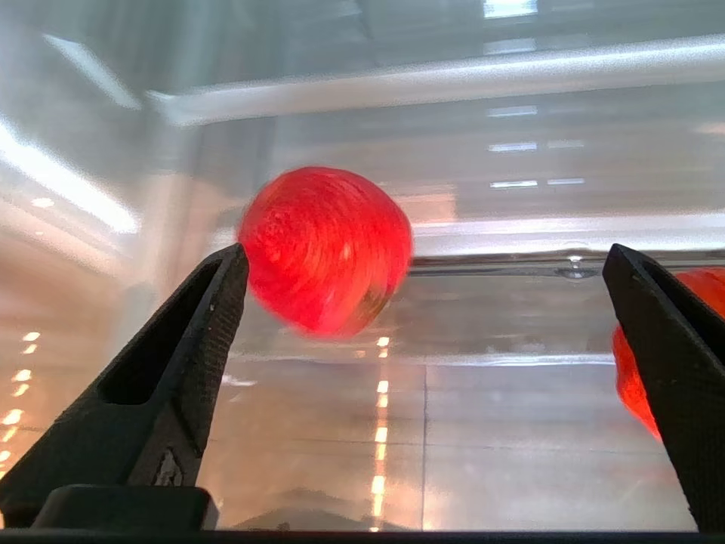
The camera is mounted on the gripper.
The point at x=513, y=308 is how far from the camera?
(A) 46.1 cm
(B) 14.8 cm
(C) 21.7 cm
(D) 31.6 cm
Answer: (D)
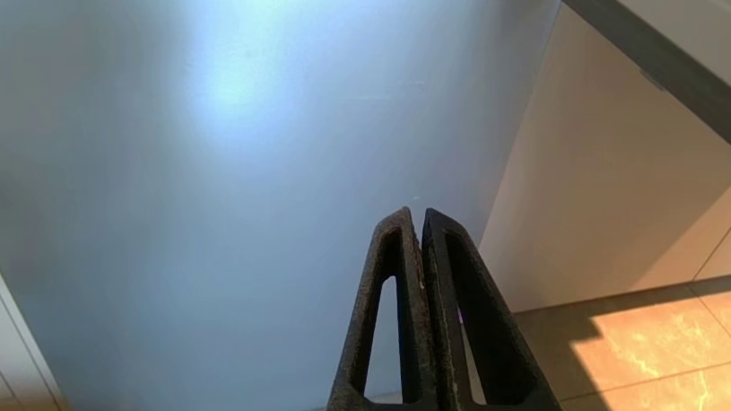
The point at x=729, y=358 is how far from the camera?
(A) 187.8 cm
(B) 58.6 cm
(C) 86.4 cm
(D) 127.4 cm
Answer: (D)
